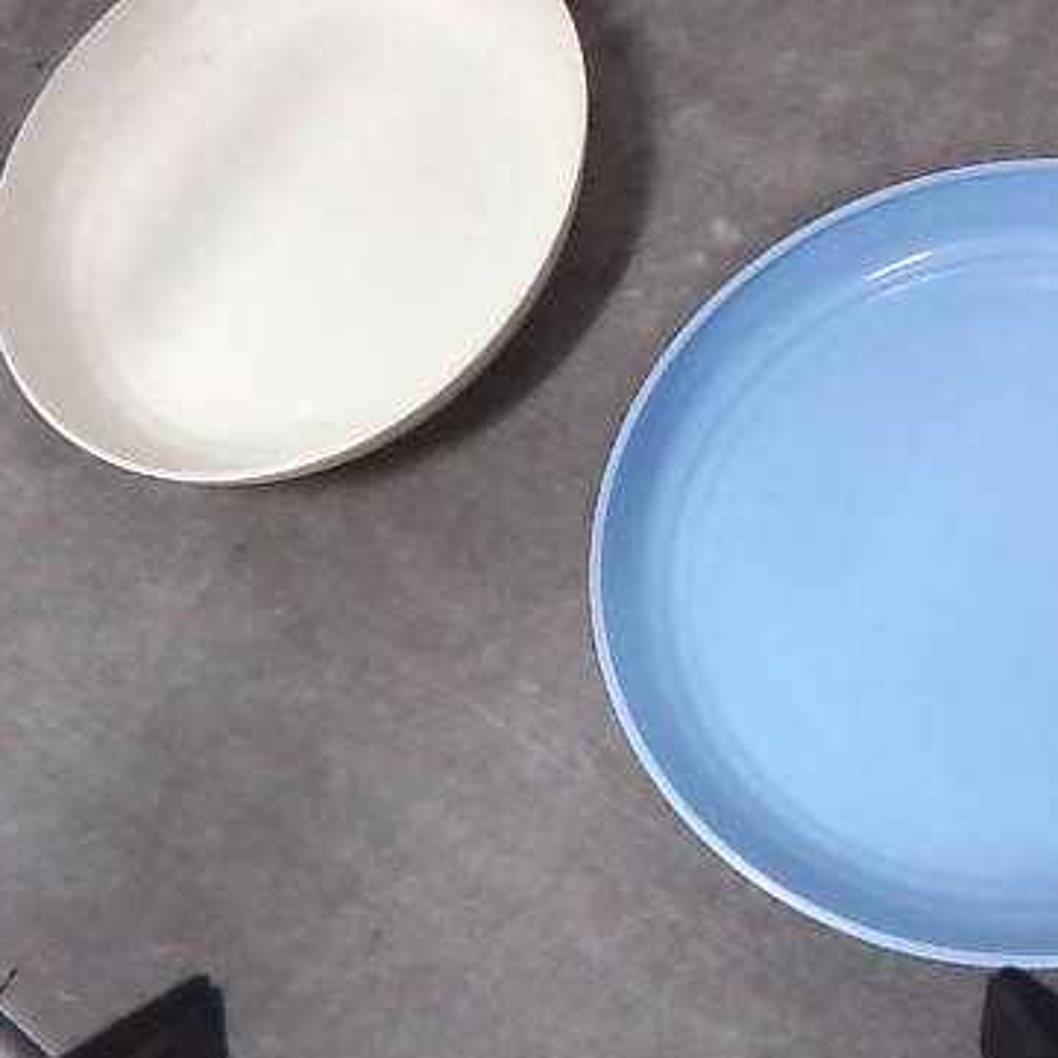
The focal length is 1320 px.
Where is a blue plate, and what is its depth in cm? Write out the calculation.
Pixel: (1044, 520)
Endpoints: (1041, 162), (1041, 965)
Size in the image = 965 − 162 = 803 px
Real size ≈ 19.7 cm
Depth = focal length × real size ÷ size in the image = 1320 × 19.7 ÷ 803 = 32.4 cm
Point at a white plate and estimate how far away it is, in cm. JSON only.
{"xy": [276, 227], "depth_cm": 42.4}
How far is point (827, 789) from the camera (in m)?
0.323
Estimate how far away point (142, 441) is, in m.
0.398
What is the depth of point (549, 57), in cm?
39.2
